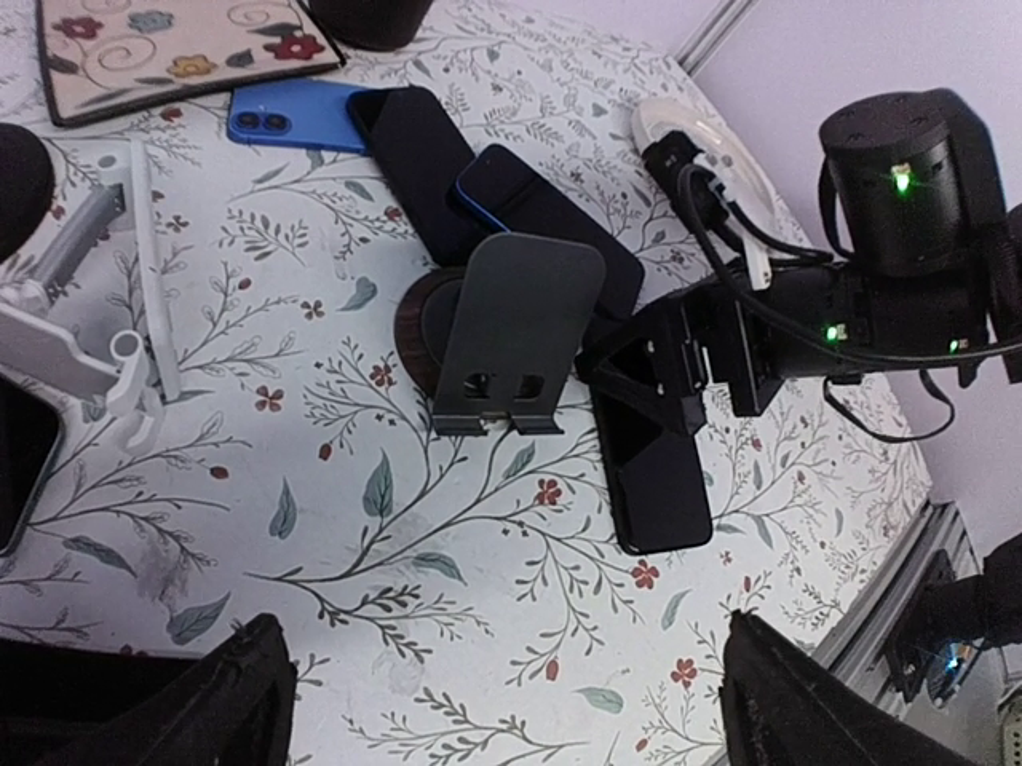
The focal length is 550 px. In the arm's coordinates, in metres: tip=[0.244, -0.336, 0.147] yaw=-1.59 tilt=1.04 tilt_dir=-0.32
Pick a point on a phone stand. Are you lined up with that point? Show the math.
Phone stand: pixel (491, 331)
Going straight down, the gripper lands at: (356, 649)
Gap right in the picture ≈ 0.035 m
Gap up in the picture ≈ 0.138 m
Picture right, in the arm's axes = (cos(yaw), sin(yaw)) = (cos(-1.59), sin(-1.59)) = (-0.019, -1.000)
Picture up, in the arm's axes = (-sin(yaw), cos(yaw)) = (1.000, -0.019)
Move = gap right × picture right + gap up × picture up = 0.035 × (-0.019, -1.000) + 0.138 × (1.000, -0.019) = (0.137, -0.038) m
Goal = tip + move = (0.244, -0.336) + (0.137, -0.038) = (0.381, -0.374) m
Length of the move = √(0.137² + (-0.038)²) = 0.142 m
Lined up (within 0.02 m)? 0.142 ≥ 0.02, so no
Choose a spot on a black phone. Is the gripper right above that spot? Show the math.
Black phone: pixel (420, 150)
Going straight down, the gripper lands at: (356, 649)
Gap right in the picture ≈ -0.004 m
Gap up in the picture ≈ 0.289 m
Picture right, in the arm's axes = (cos(yaw), sin(yaw)) = (cos(-1.59), sin(-1.59)) = (-0.019, -1.000)
Picture up, in the arm's axes = (-sin(yaw), cos(yaw)) = (1.000, -0.019)
Move = gap right × picture right + gap up × picture up = -0.004 × (-0.019, -1.000) + 0.289 × (1.000, -0.019) = (0.289, -0.001) m
Goal = tip + move = (0.244, -0.336) + (0.289, -0.001) = (0.533, -0.337) m
Length of the move = √(0.289² + (-0.001)²) = 0.289 m
Lined up (within 0.02 m)? 0.289 ≥ 0.02, so no
